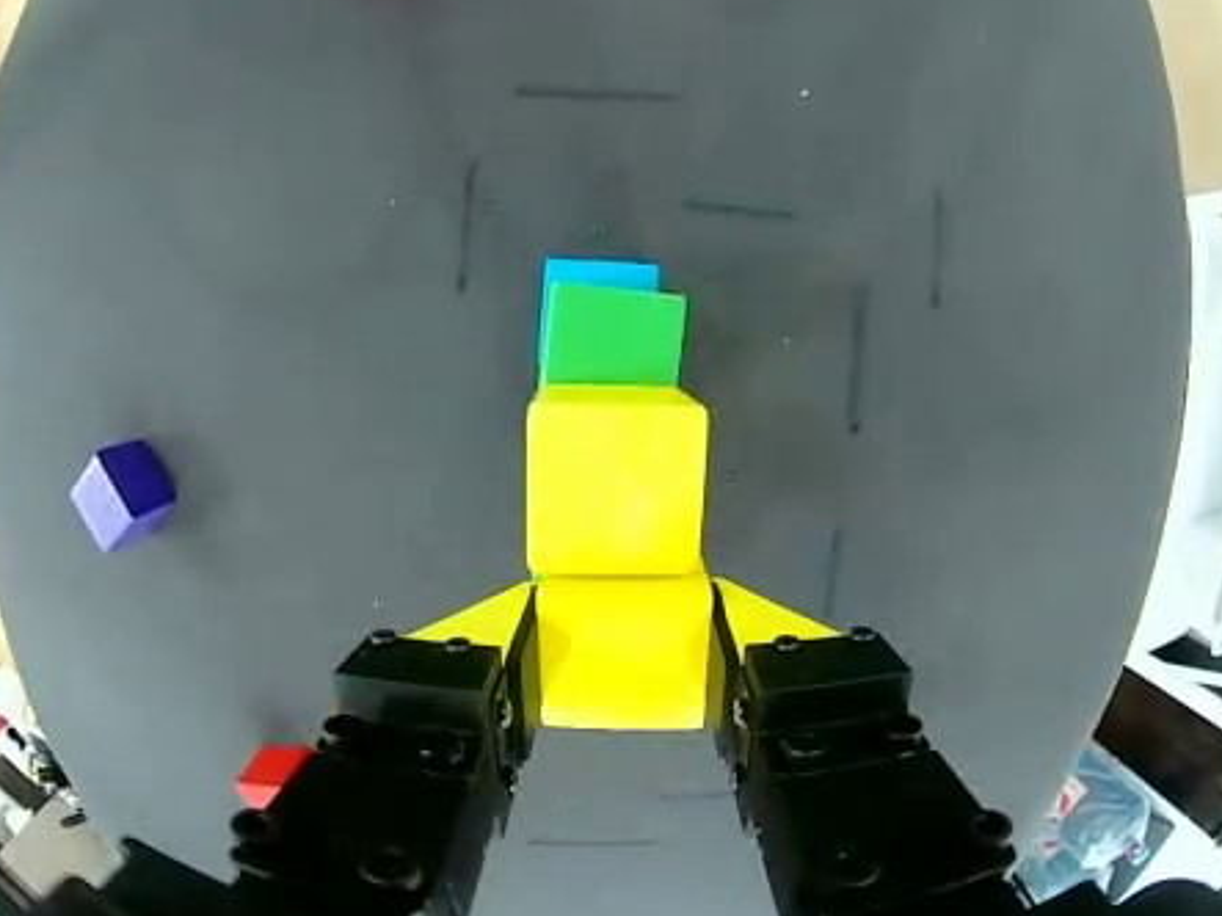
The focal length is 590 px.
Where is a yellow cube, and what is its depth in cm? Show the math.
Pixel: (616, 451)
Endpoints: (528, 480), (704, 480)
Span in the image = 704 - 528 = 176 px
Physical span: about 2.7 cm
Distance = focal length * physical span / span in the image = 590 * 2.7 / 176 = 9.1 cm
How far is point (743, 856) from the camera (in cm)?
20.2
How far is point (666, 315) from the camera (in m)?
0.120
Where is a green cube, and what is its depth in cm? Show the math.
Pixel: (611, 335)
Endpoints: (547, 330), (682, 345)
Span in the image = sqrt((682 - 547)^2 + (345 - 330)^2) = 136 px
Physical span: about 2.8 cm
Distance = focal length * physical span / span in the image = 590 * 2.8 / 136 = 12.1 cm
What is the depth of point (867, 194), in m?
0.179
